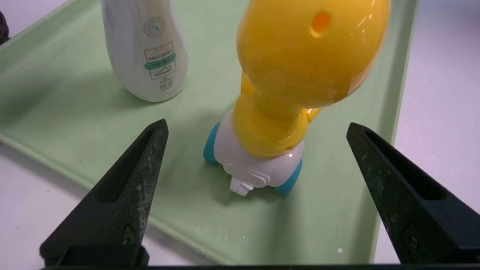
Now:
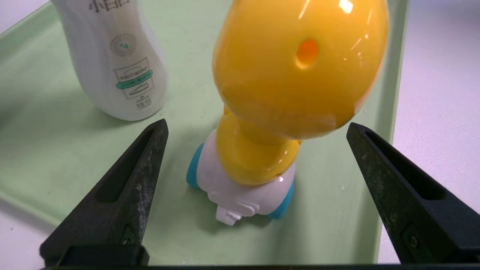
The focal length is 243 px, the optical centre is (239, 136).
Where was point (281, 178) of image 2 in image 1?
[290, 154]
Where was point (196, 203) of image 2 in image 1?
[211, 177]
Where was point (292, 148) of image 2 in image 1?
[302, 125]
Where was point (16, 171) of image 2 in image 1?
[51, 141]
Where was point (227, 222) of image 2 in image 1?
[240, 193]
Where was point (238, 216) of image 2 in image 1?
[251, 187]
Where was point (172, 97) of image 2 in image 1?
[191, 82]
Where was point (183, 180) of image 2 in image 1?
[200, 156]
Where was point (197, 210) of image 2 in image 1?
[212, 183]
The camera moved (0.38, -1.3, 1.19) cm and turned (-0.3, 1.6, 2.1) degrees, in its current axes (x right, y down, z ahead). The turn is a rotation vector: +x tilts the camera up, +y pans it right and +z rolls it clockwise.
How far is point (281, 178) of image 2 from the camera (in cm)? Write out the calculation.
Match in image 1: (290, 154)
Lens distortion: small
Corrected for the turn = (290, 154) rotated by (0.3, -1.6, -2.1) degrees = (284, 151)
Parallax in y = 151 - 178 = -27 px
Pixels from centre = 151 - 136 = 15 px
Depth = (focal length * move down - pixels from centre * move ahead) / parallax = (243 * (-1.3) - 15 * 1.19) / (-27) = (-315.9 - 17.85) / (-27) = -333.75 / (-27) = 12.4 cm
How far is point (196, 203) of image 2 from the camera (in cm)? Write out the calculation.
Match in image 1: (211, 177)
Lens distortion: small
Corrected for the turn = (211, 177) rotated by (0.3, -1.6, -2.1) degrees = (206, 177)
Parallax in y = 177 - 203 = -26 px
Pixels from centre = 177 - 136 = 41 px
Depth = (focal length * move down - pixels from centre * move ahead) / parallax = (243 * (-1.3) - 41 * 1.19) / (-26) = (-315.9 - 48.79) / (-26) = -364.69 / (-26) = 14.0 cm
